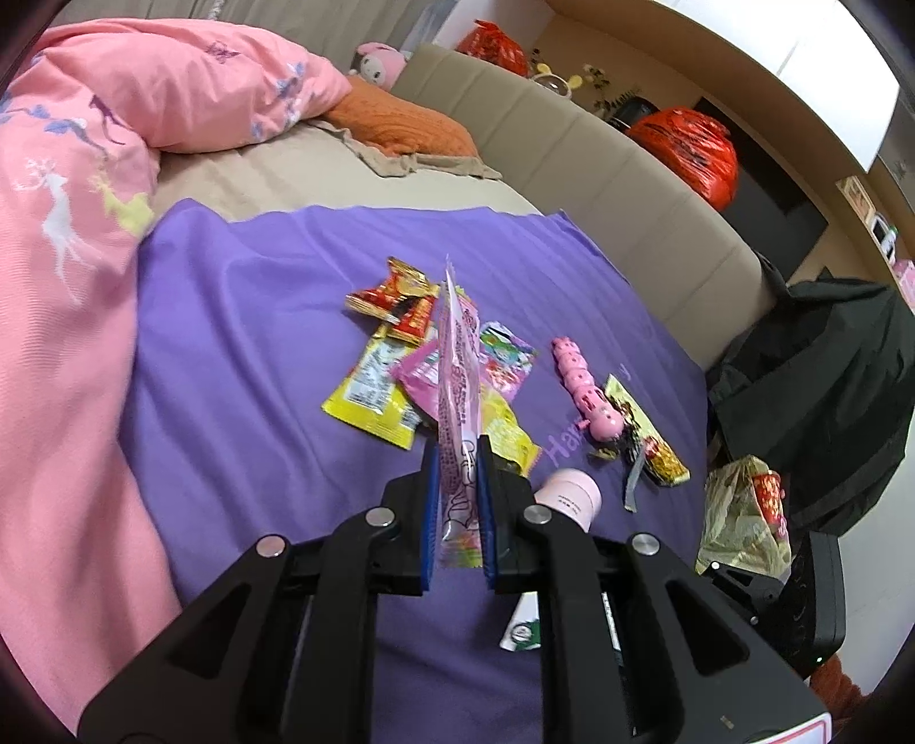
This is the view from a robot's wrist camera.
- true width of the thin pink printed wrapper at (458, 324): 1.5 cm
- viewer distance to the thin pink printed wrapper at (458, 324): 12.4 cm
